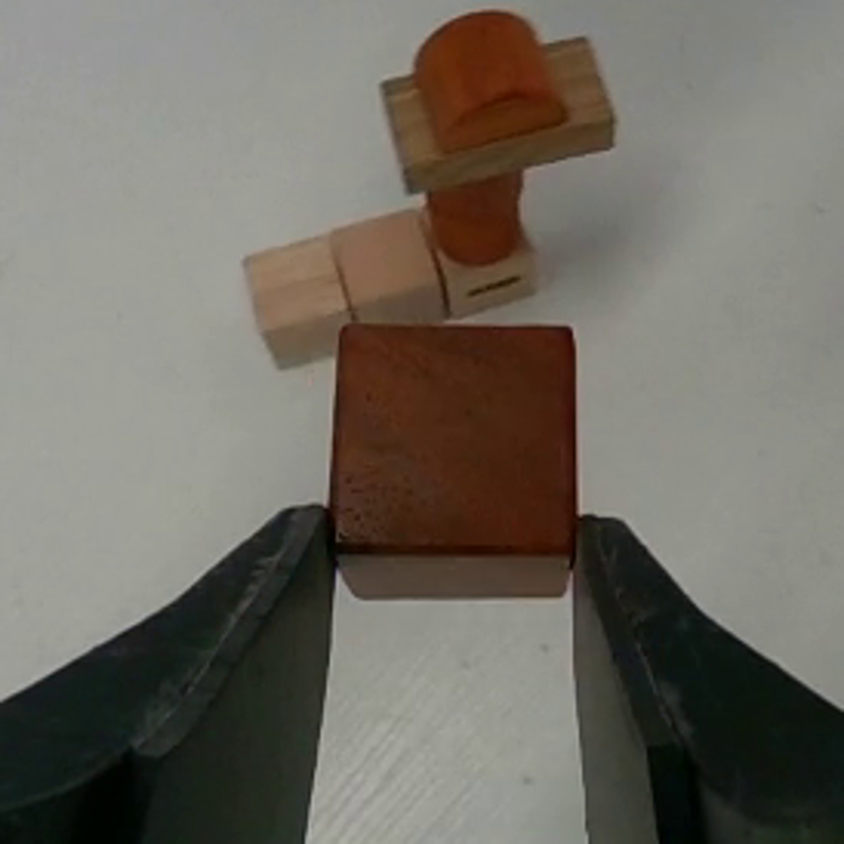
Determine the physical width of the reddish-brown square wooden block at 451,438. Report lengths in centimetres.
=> 2.8 centimetres.
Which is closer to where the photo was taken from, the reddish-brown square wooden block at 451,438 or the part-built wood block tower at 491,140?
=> The reddish-brown square wooden block.
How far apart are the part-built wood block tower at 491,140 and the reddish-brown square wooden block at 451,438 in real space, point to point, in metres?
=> 0.189 metres.
